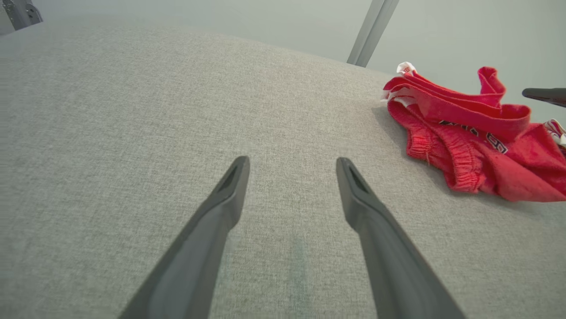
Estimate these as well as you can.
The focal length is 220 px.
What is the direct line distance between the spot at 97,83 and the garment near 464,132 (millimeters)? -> It comes to 357 millimeters.
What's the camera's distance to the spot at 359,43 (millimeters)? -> 662 millimeters.
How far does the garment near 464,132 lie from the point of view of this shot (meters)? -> Maybe 0.201 meters.
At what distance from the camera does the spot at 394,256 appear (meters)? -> Approximately 0.060 meters.
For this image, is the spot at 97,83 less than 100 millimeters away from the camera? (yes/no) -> No
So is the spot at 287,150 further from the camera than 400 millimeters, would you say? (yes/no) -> No
